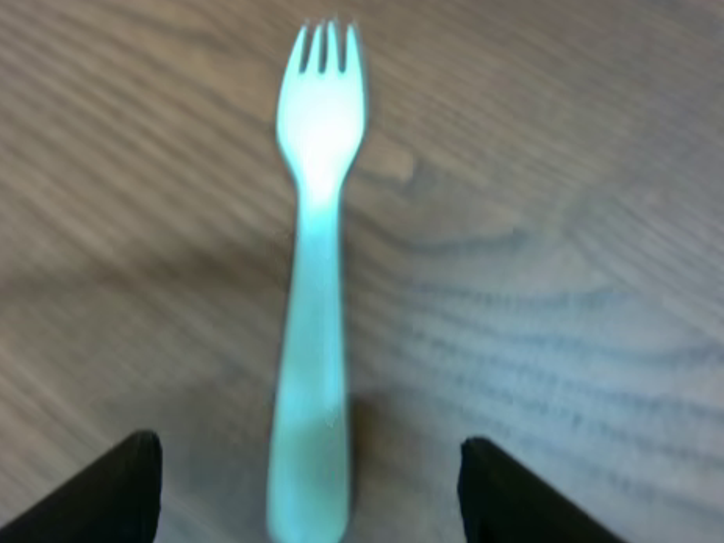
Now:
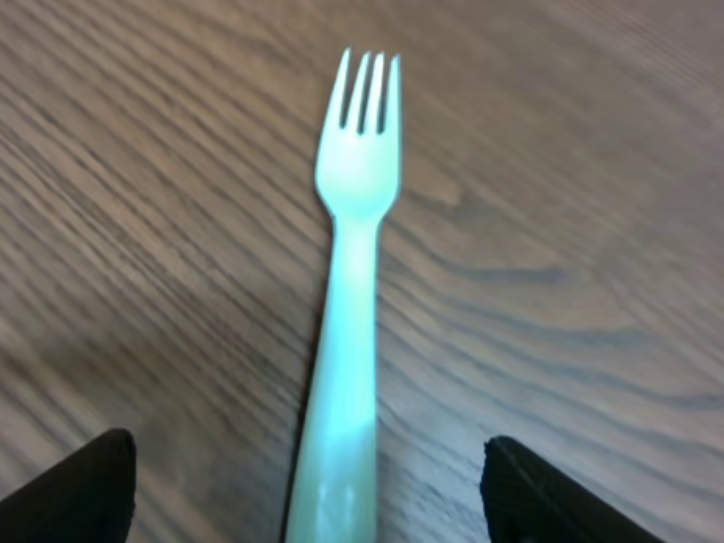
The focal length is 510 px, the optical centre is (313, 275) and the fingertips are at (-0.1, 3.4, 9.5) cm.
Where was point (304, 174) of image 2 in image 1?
[253, 169]
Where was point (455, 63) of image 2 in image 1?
[409, 12]
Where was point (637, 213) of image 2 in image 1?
[617, 154]
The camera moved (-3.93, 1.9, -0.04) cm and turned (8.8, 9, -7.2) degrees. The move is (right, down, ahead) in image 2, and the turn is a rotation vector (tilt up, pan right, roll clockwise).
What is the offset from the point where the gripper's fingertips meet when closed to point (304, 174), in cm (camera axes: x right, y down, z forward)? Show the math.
Match in image 1: (253, 169)
Lens distortion: small
With the camera's turn undone = (253, 169) rotated by (-8.8, -9, 7.2) degrees = (181, 235)
Disparity in x = 181 - 304 = -123 px
Pixels from centre = 181 - 313 = -132 px
Depth = (focal length * move right - pixels from centre * move ahead) / disparity = (510 * (-3.93) - (-132) * (-0.04)) / (-123) = (-2004.3 - 5.28) / (-123) = -2009.58 / (-123) = 16.3 cm
Right of the camera = (x - centre x) * depth / focal length = (304 - 313) * 16.3 / 510 = -0.3 cm
Down from the camera = (y - centre y) * depth / focal length = (174 - 275) * 16.3 / 510 = -3.2 cm
From the fingertips = (right, down, depth) - fingertips = (-0.3, -3.2, 16.3) - (-0.1, 3.4, 9.5) = (-0.2, -6.6, 6.8) cm
Between the fingers? no
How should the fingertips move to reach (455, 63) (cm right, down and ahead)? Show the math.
Match in image 1: (409, 12)
Lens distortion: small
With the camera's turn undone = (409, 12) rotated by (-8.8, -9, 7.2) degrees = (349, 116)
Disparity in x = 349 - 455 = -106 px
Pixels from centre = 349 - 313 = 36 px
Depth = (focal length * move right - pixels from centre * move ahead) / disparity = (510 * (-3.93) - 36 * (-0.04)) / (-106) = (-2004.3 - (-1.44)) / (-106) = -2002.86 / (-106) = 18.9 cm
Right of the camera = (x - centre x) * depth / focal length = (455 - 313) * 18.9 / 510 = 5.3 cm
Down from the camera = (y - centre y) * depth / focal length = (63 - 275) * 18.9 / 510 = -7.9 cm
From the fingertips = (right, down, depth) - fingertips = (5.3, -7.9, 18.9) - (-0.1, 3.4, 9.5) = (5.4, -11.3, 9.4) cm
Between the fingers? no
